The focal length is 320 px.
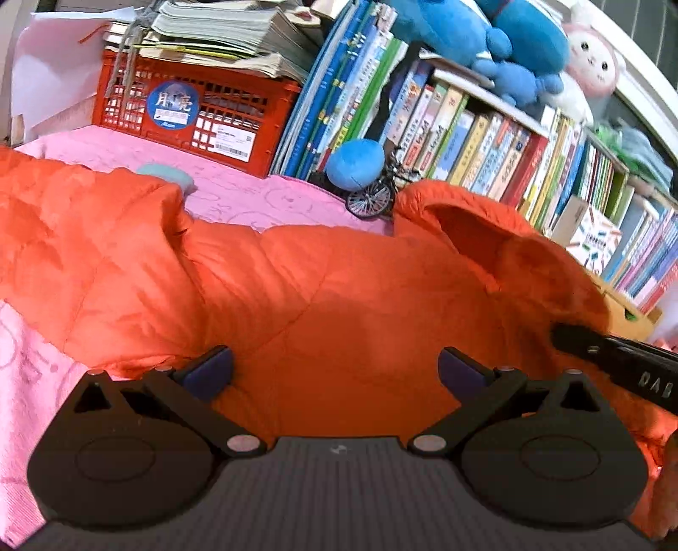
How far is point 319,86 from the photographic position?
1.194ft

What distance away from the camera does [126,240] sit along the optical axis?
0.434 feet

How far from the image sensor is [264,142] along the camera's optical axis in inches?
15.27

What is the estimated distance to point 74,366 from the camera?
10.4 centimetres

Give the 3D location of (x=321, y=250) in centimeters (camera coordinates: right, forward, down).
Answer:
(-1.1, 22.3, -1.7)

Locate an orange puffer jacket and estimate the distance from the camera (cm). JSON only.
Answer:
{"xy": [339, 296], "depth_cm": 20.1}

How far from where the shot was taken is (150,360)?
11.1 centimetres

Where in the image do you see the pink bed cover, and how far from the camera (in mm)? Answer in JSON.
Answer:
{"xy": [237, 190], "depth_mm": 346}

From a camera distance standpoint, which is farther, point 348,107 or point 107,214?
point 348,107

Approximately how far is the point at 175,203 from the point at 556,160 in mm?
550

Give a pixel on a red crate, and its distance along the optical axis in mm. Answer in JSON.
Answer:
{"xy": [190, 110], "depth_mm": 377}

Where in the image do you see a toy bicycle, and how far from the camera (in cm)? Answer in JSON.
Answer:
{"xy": [376, 190], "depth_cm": 41.7}

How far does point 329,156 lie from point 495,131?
252mm

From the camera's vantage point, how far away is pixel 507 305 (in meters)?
0.261

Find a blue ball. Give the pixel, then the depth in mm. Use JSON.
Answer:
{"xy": [356, 163], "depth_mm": 376}

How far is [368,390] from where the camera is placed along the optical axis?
6.19 inches

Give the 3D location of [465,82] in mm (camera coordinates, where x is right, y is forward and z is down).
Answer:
(177, 356, -267)

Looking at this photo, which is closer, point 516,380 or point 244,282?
point 516,380

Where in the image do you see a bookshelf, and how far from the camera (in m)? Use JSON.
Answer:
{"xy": [466, 140], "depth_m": 0.421}

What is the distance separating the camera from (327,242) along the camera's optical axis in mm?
230

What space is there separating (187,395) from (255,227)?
23.1 cm

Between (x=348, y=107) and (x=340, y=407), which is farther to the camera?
(x=348, y=107)

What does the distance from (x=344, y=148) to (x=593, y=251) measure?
441 millimetres
